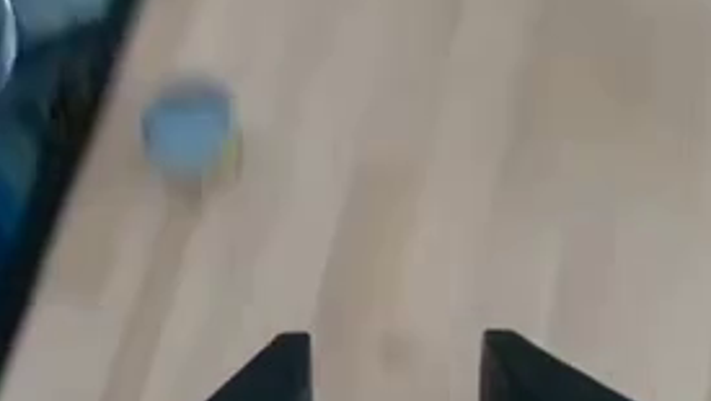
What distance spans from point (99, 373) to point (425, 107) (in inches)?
10.93

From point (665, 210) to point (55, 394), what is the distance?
0.40 meters

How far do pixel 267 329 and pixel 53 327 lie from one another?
14.7cm

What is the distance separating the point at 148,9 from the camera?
0.63m

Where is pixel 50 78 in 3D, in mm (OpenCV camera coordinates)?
(-206, -82, 554)

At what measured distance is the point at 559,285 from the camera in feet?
1.68

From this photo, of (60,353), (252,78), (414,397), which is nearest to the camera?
(414,397)

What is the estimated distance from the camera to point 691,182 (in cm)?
52.6

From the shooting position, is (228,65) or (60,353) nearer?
(60,353)

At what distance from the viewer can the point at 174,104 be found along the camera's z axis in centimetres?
55.9

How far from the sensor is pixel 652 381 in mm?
484

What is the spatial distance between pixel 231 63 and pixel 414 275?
0.21 metres

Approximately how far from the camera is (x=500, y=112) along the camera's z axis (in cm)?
56.0

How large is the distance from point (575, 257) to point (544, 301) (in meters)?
0.03

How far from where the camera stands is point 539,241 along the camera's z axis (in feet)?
1.72

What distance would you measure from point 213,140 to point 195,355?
0.459 feet

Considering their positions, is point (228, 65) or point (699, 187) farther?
point (228, 65)

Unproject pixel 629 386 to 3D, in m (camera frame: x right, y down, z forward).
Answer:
(0.159, 0.108, 0.485)

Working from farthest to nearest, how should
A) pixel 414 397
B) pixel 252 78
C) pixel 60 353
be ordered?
pixel 252 78
pixel 60 353
pixel 414 397

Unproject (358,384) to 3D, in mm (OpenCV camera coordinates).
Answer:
(1, 112, 504)

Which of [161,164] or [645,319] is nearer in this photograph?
[645,319]

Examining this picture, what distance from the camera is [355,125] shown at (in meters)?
0.57

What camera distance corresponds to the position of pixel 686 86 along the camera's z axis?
55.1 centimetres
